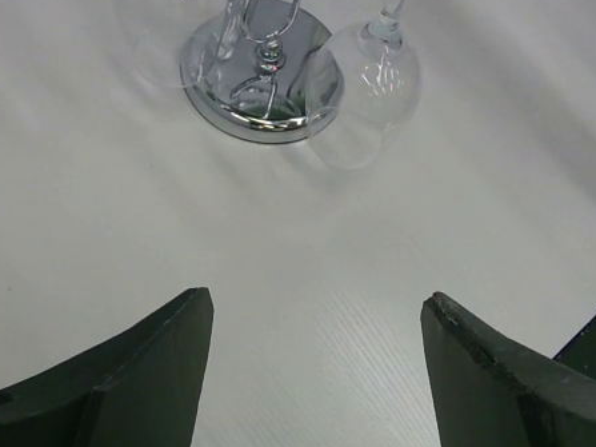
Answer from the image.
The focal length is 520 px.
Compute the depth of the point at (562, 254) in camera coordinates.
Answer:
46.1 centimetres
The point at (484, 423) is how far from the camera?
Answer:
9.2 centimetres
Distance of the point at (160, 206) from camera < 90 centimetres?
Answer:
Yes
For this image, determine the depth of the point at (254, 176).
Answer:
42.9 centimetres
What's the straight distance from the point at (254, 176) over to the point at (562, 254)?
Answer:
28.4 centimetres
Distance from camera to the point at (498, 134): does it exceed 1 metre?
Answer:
No
